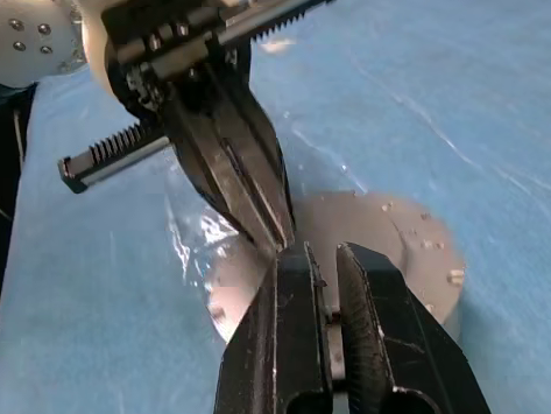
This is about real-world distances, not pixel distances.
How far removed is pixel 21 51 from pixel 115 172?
105mm

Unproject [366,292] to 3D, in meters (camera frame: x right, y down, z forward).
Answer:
(0.015, 0.014, 0.076)

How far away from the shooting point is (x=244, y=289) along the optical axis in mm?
140

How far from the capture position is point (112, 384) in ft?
0.733

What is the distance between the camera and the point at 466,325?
0.187 meters

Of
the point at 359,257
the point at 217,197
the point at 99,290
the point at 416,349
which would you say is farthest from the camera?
the point at 99,290

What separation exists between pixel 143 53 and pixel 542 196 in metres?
0.191

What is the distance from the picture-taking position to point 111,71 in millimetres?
159

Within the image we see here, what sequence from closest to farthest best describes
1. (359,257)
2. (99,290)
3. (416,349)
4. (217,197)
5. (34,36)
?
(416,349), (359,257), (217,197), (34,36), (99,290)

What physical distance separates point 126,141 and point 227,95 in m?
0.042

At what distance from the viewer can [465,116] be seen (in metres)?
0.283

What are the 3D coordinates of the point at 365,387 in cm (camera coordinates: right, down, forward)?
(1.4, 2.8, 7.0)

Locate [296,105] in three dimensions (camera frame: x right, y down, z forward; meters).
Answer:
(0.017, -0.078, 0.357)

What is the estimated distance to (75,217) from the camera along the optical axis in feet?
1.147

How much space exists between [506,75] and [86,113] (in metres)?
0.407

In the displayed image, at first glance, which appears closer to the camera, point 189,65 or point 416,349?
point 416,349

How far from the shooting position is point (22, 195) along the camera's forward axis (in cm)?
41.0

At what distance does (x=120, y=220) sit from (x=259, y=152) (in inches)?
8.57

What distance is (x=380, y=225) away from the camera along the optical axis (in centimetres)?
16.8

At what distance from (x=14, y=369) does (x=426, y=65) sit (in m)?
0.335

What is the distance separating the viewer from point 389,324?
6.9 cm

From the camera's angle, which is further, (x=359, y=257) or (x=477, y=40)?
(x=477, y=40)

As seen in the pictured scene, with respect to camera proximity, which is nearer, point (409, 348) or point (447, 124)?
point (409, 348)
